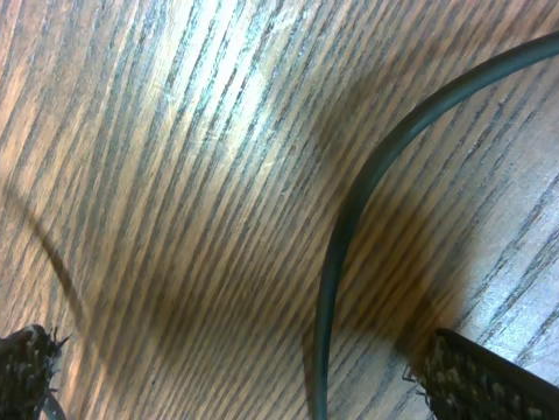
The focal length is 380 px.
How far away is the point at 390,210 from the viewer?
9.2 centimetres

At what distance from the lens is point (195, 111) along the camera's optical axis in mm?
90

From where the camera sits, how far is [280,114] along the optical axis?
3.48 inches

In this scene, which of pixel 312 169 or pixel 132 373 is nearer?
pixel 312 169

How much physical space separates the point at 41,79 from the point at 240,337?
0.286 ft

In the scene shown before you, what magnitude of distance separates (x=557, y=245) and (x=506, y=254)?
10 millimetres

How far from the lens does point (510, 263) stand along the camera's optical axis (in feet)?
0.302

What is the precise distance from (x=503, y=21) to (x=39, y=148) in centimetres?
11.4

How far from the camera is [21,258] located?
0.351 feet

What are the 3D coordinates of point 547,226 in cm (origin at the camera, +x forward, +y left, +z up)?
(8.9, -5.9, -0.4)

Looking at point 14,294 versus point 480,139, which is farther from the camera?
point 14,294

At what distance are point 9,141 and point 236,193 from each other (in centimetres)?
6.6

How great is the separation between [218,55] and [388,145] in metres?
0.044

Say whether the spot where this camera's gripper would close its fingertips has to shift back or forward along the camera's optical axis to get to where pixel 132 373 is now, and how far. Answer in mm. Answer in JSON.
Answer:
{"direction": "forward", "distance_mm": 19}

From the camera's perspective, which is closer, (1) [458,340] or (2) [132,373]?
(1) [458,340]

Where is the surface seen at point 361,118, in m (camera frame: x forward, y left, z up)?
(0.087, -0.018, 0.021)

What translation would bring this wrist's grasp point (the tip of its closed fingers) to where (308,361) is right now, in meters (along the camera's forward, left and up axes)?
(0.011, -0.017, -0.007)

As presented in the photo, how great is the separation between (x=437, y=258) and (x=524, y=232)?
0.063 ft

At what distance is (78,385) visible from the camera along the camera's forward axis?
0.117m

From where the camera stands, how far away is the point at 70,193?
0.099m

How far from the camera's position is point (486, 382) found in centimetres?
7.8

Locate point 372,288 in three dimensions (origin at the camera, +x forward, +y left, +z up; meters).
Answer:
(0.097, -0.023, -0.020)

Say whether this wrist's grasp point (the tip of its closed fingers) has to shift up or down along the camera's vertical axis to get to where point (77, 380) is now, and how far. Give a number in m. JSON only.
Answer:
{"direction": "down", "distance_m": 0.021}

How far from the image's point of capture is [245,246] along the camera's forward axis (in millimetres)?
98

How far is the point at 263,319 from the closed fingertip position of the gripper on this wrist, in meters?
0.011
